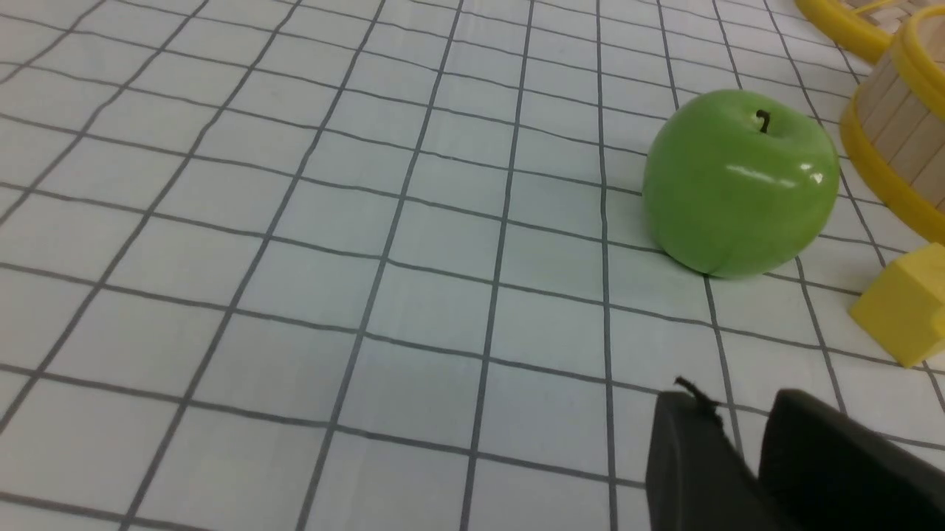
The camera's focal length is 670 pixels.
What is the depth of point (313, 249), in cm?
27.0
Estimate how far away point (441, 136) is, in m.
0.338
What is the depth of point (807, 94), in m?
0.445
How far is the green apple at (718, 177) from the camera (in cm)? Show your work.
Actual size ≈ 7.6 cm
Edge pixels: (653, 144), (822, 229)
Size in the image = √((822 - 653)² + (229 - 144)²) = 189 px
Distance from the camera = focal length · actual size / size in the image = 670 · 7.6 / 189 = 26.9 cm
